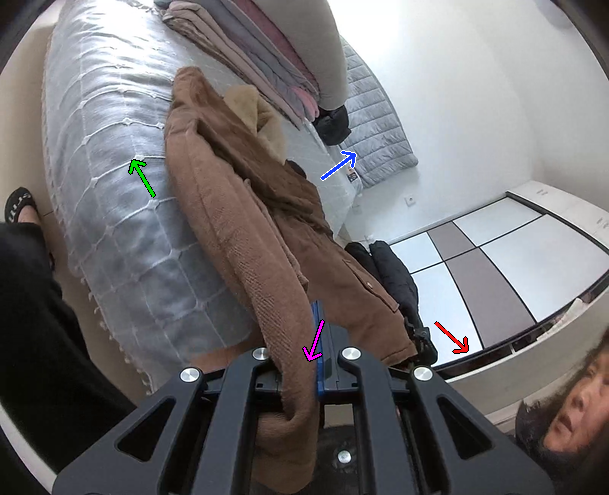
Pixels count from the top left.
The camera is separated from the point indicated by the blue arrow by 195.9 centimeters.
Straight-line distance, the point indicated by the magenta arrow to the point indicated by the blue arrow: 213.2 centimeters.
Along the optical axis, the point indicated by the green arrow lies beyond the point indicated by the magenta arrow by 16.0 centimeters.
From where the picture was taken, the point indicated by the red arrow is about 80.6 centimeters away.
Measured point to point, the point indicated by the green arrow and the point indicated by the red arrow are 127.8 centimeters apart.
